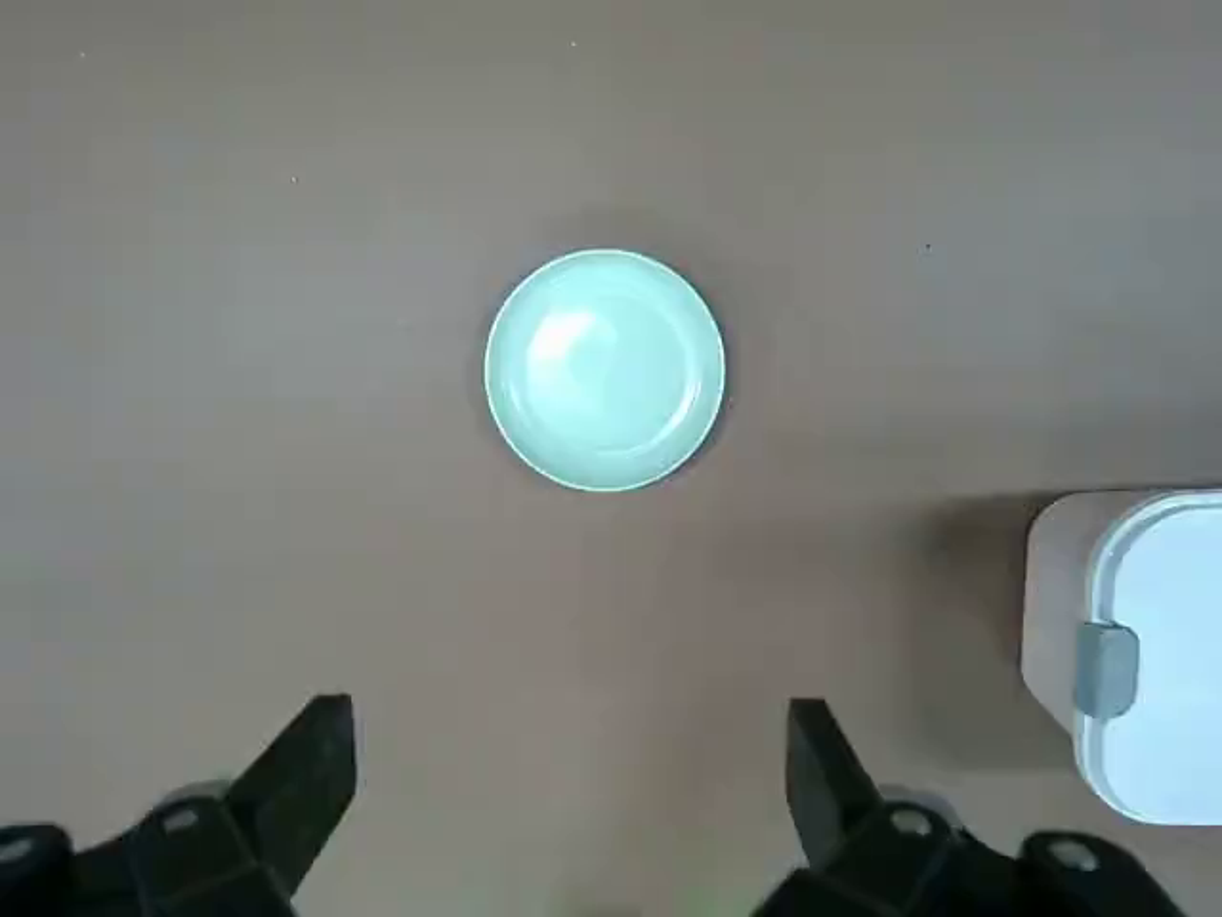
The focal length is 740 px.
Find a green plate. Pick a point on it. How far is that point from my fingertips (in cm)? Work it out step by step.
Where the fingertips would meet: pixel (575, 709), depth: about 15.6 cm
Green plate: pixel (604, 362), depth: about 63.2 cm
Ahead = object depth - fingertip depth = 63.2 - 15.6 = 47.6 cm
Right of the fingertips: about 0.0 cm
Down from the fingertips: about -14.2 cm
Total distance = sqrt(ahead^2 + right^2 + down^2) = sqrt(47.6^2 + 0.0^2 + (-14.2)^2) = 49.7 cm
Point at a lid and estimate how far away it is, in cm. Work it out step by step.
Location: (1148, 736)
Edge pixels: (1148, 503), (1148, 820)
Size in pixels = 820 - 503 = 317 px
Actual size: about 22.8 cm
Distance = focal length * actual size / size in pixels = 740 * 22.8 / 317 = 53.2 cm
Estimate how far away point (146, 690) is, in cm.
69.6
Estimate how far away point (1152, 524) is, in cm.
49.2
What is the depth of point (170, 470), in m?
0.666
